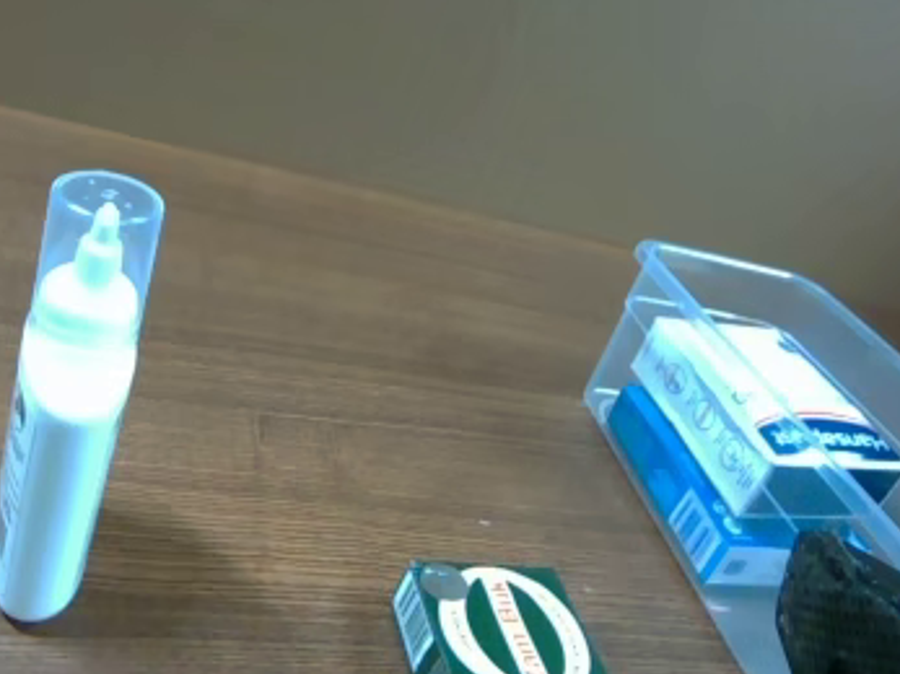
[request] If the gripper swept sideways toward the bottle seen at (76, 366), which of its sides, left or right, would the gripper reach first, as seen from the camera?
[reply] Right.
[request] Counting everything to the gripper's right as seen by the camera, is the bottle seen at (76, 366) one of the things counted?
[reply] No.
